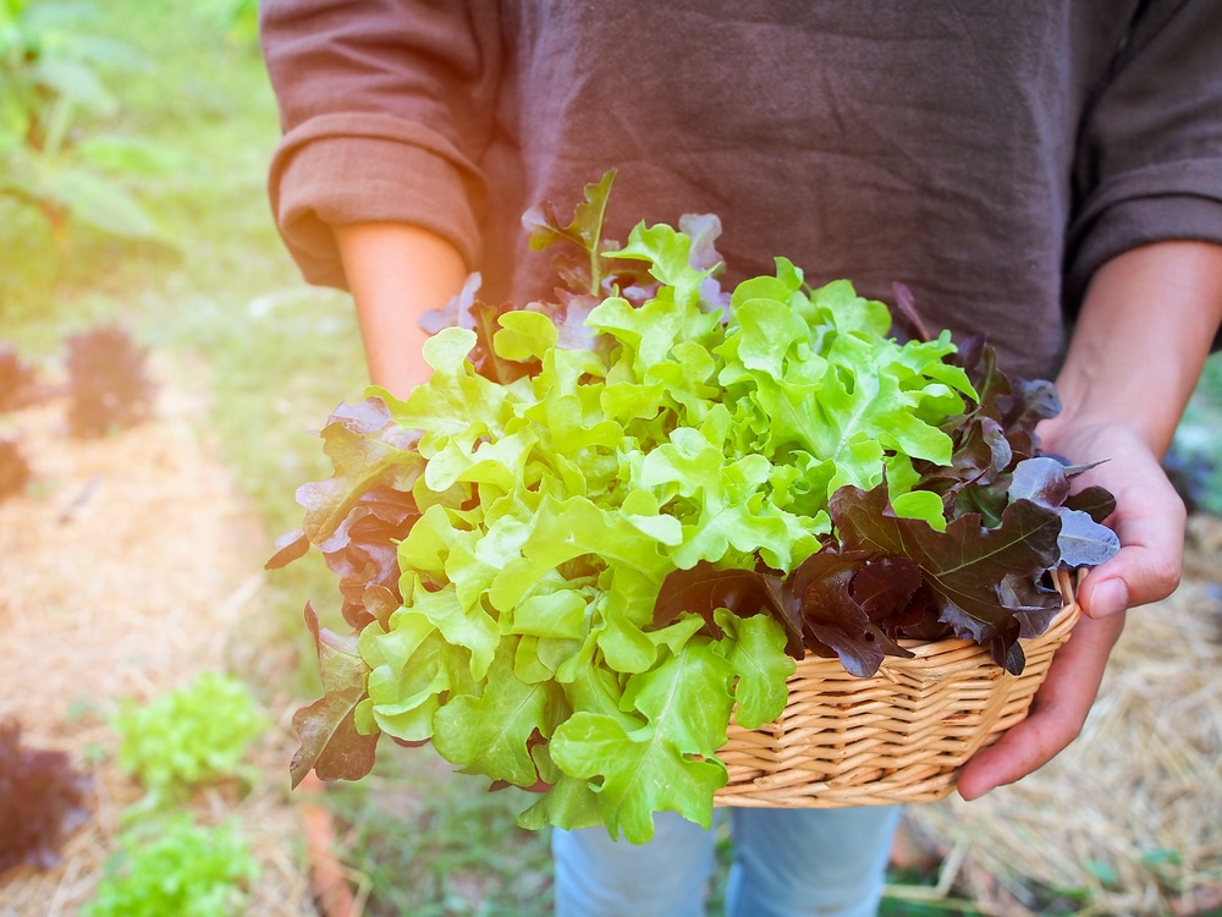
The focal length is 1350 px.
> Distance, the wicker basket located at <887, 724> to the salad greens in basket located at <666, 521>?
6.9 inches
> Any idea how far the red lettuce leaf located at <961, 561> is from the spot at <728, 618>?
4.4 inches
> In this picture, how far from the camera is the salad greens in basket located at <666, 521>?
23.4 inches
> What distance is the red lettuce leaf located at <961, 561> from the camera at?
24.8 inches
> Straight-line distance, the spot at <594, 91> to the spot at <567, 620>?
12.2 inches
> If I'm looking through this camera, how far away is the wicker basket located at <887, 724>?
26.5 inches
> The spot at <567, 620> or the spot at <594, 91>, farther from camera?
the spot at <594, 91>
